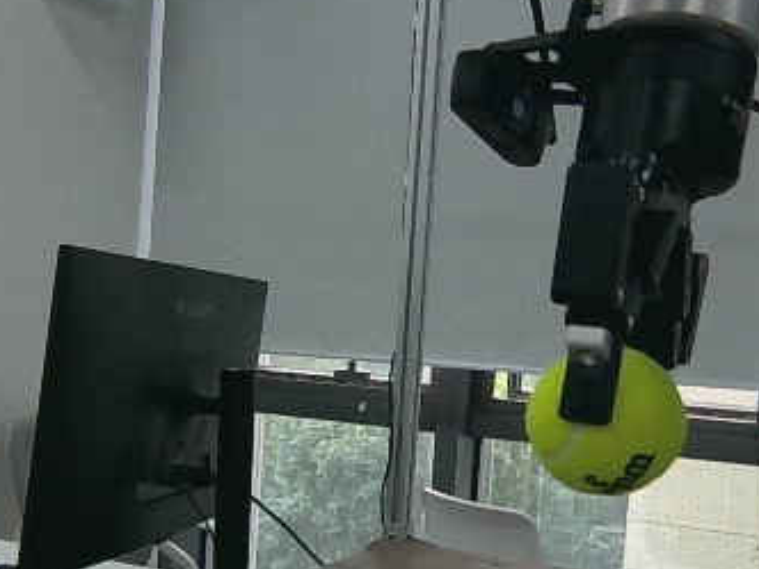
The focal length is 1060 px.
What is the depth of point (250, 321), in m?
1.403
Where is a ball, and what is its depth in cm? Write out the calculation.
Location: (618, 458)
Edges: (528, 437), (685, 409)
Size in the image = √((685 - 528)² + (437 - 409)²) = 159 px
Physical size ≈ 7.0 cm
Depth = focal length × physical size / size in the image = 1060 × 7.0 / 159 = 46.7 cm
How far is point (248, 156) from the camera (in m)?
2.801
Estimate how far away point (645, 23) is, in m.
0.456
